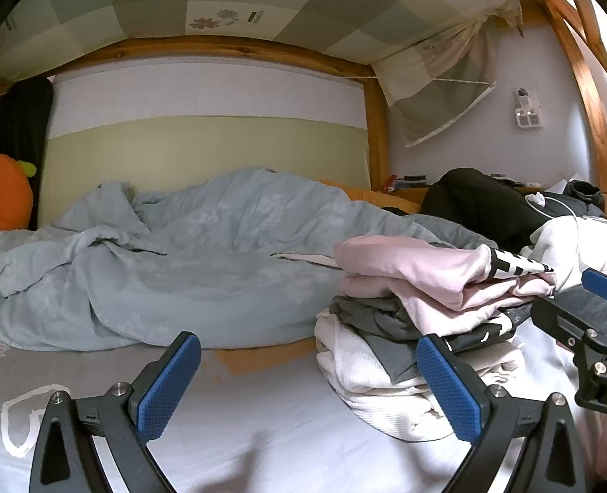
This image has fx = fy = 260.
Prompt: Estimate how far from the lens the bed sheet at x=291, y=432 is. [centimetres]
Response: around 16.6 centimetres

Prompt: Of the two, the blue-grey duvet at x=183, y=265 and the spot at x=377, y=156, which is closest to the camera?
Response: the blue-grey duvet at x=183, y=265

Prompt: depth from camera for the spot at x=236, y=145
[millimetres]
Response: around 867 millimetres

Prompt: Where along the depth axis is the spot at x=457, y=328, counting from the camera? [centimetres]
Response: around 12.8 centimetres

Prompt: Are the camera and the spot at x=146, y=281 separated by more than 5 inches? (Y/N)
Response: Y

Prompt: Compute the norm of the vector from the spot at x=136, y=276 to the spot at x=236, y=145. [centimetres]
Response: around 69.2 centimetres

